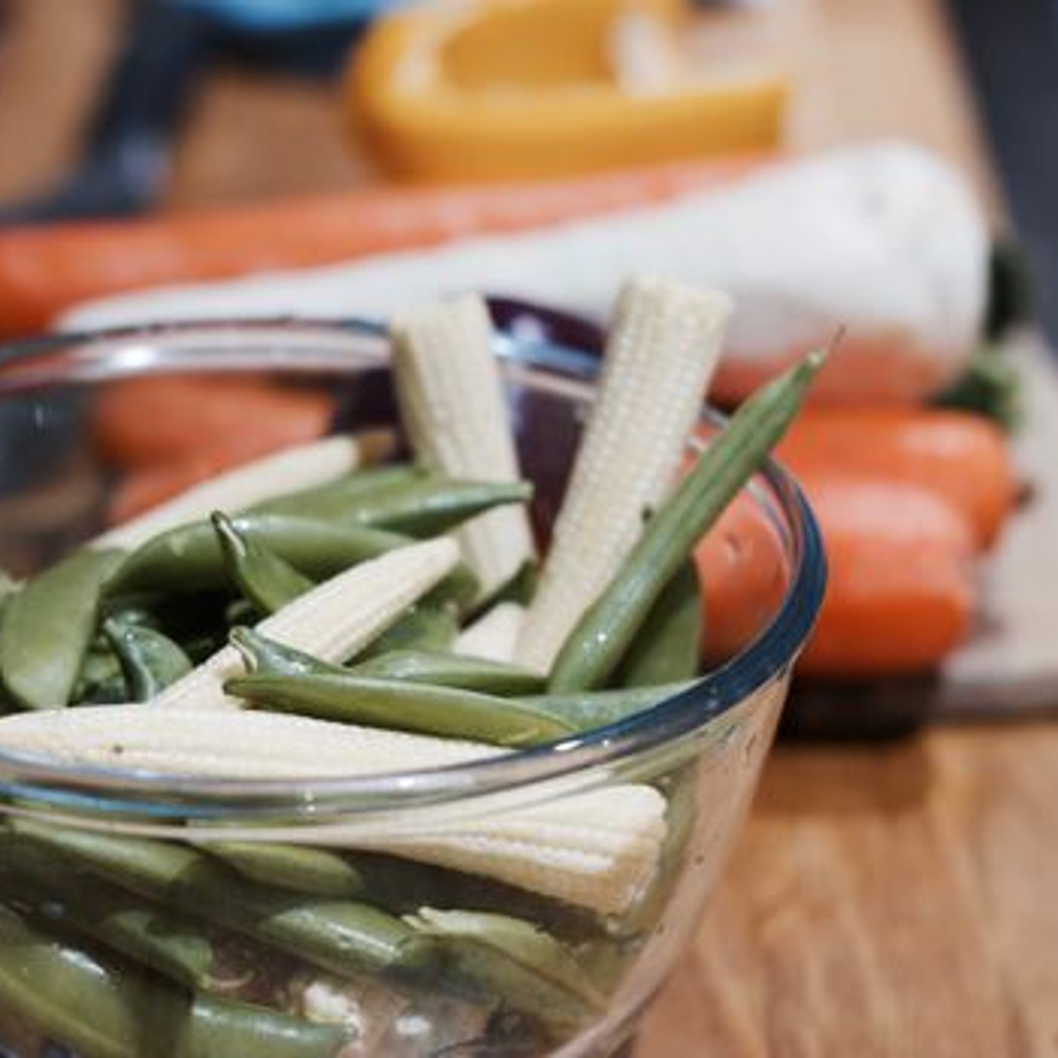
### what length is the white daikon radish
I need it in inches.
7.8

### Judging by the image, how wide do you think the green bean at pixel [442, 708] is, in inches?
0.4

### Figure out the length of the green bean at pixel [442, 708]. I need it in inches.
2.4

